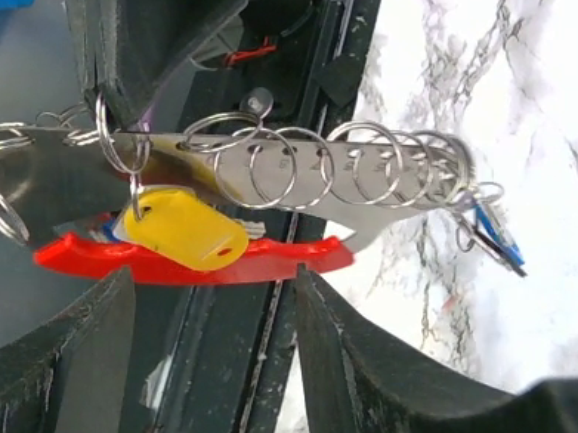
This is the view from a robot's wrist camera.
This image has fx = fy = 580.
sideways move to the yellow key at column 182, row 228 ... left by 0.008 meters
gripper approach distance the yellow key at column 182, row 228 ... 0.013 meters
